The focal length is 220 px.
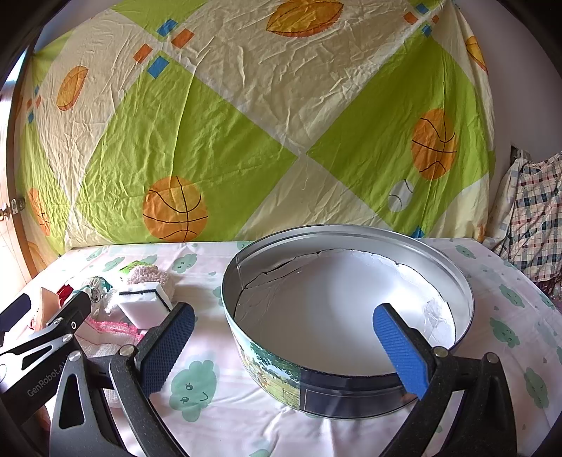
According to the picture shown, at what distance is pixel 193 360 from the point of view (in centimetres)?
18.0

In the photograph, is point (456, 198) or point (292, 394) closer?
point (292, 394)

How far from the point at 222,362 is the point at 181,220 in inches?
11.81

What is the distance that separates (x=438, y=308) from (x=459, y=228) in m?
0.35

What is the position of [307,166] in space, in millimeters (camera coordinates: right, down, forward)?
(43, -135, 367)

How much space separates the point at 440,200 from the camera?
15.29 inches

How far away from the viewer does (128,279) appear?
0.23m

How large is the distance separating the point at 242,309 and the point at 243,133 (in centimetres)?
27.1

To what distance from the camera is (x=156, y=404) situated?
12.5 cm

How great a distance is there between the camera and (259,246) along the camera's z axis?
0.933 ft

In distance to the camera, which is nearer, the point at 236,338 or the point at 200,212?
the point at 236,338

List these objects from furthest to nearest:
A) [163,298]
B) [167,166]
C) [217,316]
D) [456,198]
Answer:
1. [456,198]
2. [167,166]
3. [217,316]
4. [163,298]

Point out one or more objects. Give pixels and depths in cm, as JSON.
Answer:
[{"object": "round Danisa tin", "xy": [267, 362], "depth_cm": 12.5}, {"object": "table cover", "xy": [197, 383], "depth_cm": 15.5}]

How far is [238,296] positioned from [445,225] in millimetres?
487

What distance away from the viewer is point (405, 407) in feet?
0.37

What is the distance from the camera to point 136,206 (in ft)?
1.19

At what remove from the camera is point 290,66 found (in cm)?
27.3

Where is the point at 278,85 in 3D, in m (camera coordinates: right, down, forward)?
(-0.008, -0.257, 0.289)
